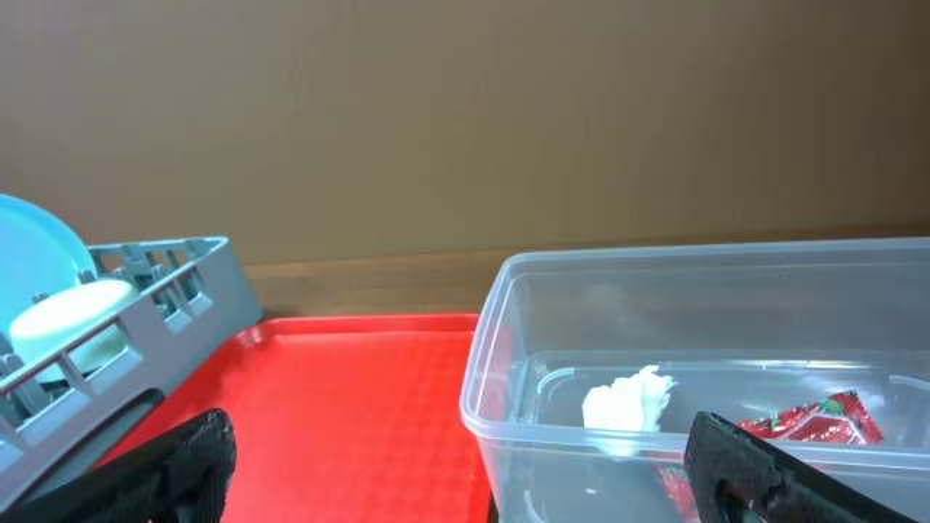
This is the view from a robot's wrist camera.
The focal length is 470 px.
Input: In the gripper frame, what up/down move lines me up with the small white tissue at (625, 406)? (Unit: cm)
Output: The gripper should go 12.9 centimeters down.
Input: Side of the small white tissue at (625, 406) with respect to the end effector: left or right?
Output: Right, no doubt.
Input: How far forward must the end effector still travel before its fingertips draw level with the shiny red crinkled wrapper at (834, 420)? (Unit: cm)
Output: The shiny red crinkled wrapper at (834, 420): 14.4 centimeters.
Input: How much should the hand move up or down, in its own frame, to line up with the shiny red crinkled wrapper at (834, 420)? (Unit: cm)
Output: The gripper should go 13.2 centimeters down.
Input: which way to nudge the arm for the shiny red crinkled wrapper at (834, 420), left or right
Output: Looks like right.
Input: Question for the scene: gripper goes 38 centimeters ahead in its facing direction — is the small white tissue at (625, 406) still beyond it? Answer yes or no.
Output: No.
